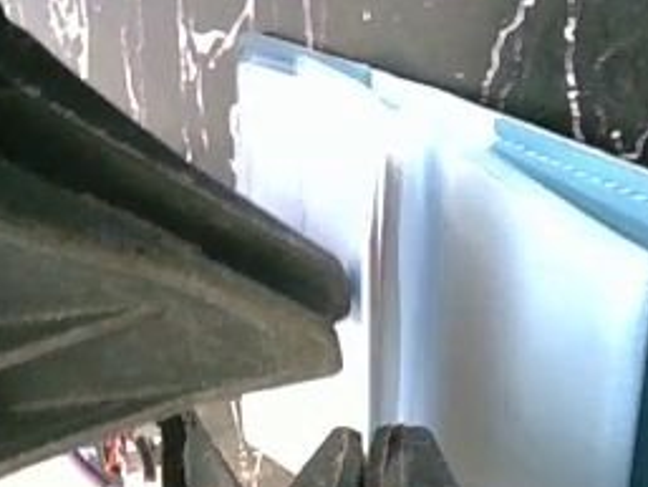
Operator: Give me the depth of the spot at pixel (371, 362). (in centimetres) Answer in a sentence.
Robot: The spot at pixel (371, 362) lies at roughly 18.2 cm from the camera.
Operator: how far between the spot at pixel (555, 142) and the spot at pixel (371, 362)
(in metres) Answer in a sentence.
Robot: The actual distance between the spot at pixel (555, 142) and the spot at pixel (371, 362) is close to 0.065 m.
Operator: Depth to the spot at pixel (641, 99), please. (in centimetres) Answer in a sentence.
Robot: The z-distance from the camera to the spot at pixel (641, 99) is 12.7 cm.
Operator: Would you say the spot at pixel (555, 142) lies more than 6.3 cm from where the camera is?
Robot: Yes.
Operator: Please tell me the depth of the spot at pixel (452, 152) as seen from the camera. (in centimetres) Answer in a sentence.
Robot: The distance between the lens and the spot at pixel (452, 152) is 15.2 cm.
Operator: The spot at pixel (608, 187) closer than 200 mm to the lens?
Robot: Yes.
